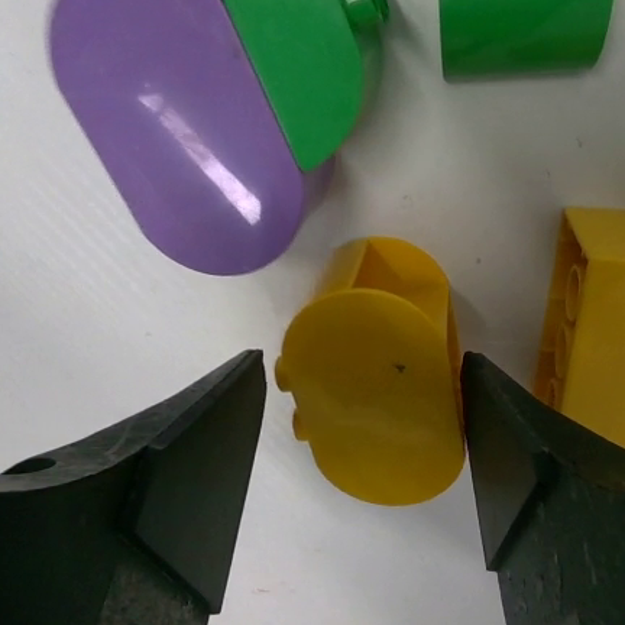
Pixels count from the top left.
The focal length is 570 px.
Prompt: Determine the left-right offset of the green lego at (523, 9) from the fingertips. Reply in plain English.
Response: The side offset from the fingertips to the green lego at (523, 9) works out to 1.2 in right.

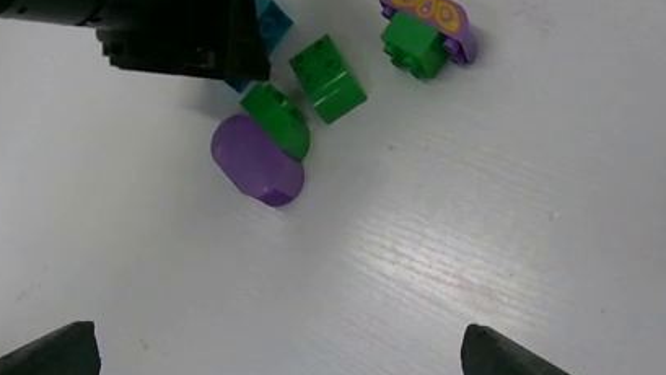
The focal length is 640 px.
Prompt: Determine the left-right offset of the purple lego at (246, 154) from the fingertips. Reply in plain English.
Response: The side offset from the fingertips to the purple lego at (246, 154) works out to 1.3 in left.

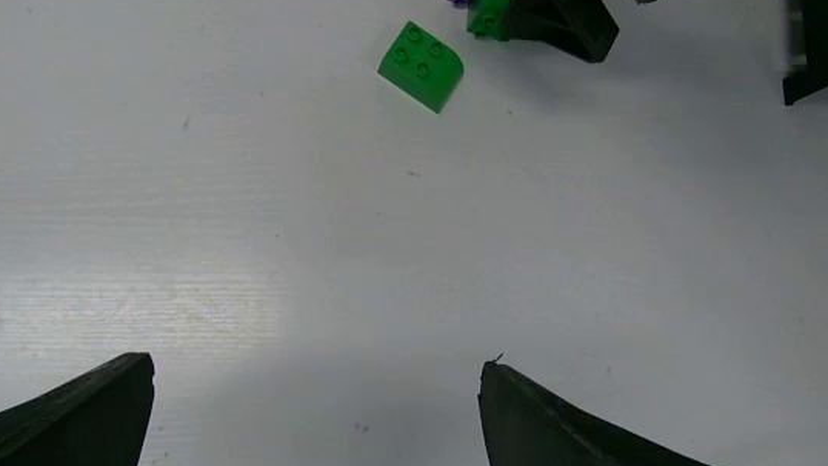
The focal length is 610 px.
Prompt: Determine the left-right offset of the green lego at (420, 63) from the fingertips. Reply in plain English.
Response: The side offset from the fingertips to the green lego at (420, 63) works out to 2.1 in right.

